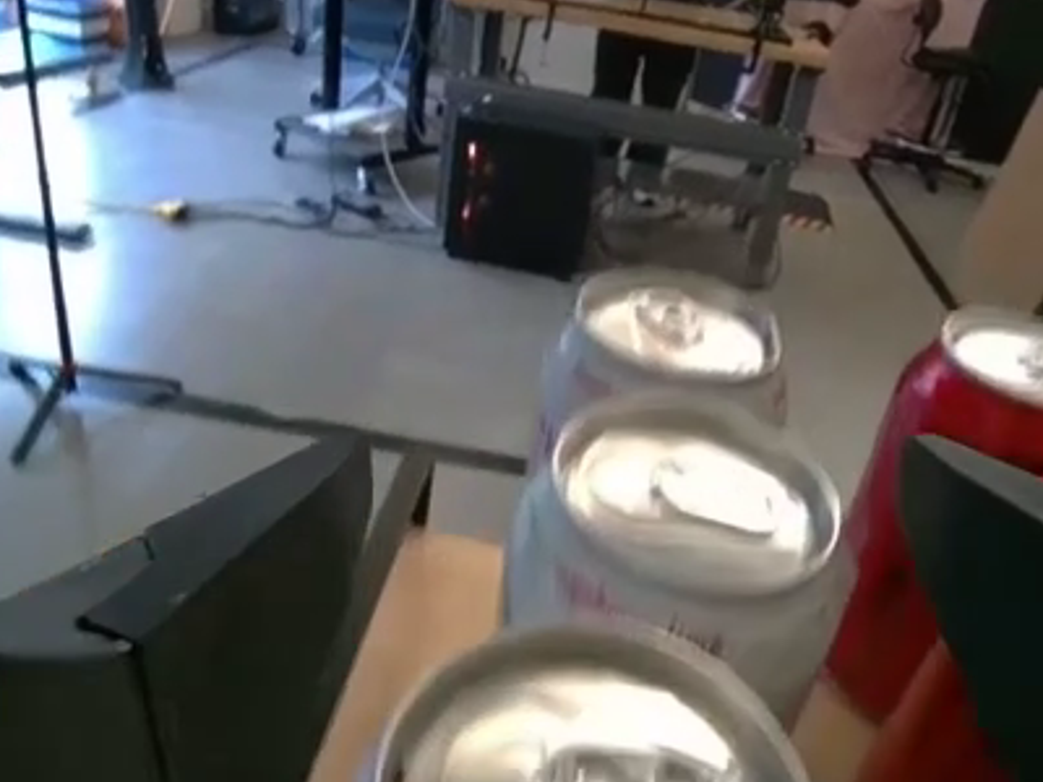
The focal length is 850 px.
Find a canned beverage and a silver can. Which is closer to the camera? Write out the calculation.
Canned beverage: at (674, 538), depth ≈ 15.0 cm
Silver can: at (574, 707), depth ≈ 12.0 cm
Compare the depths: 12.0 < 15.0
Closer: silver can
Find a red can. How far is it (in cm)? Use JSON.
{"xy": [1020, 387], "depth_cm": 21.4}
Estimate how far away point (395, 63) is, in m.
3.614
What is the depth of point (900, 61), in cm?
400.6
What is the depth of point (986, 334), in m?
0.237
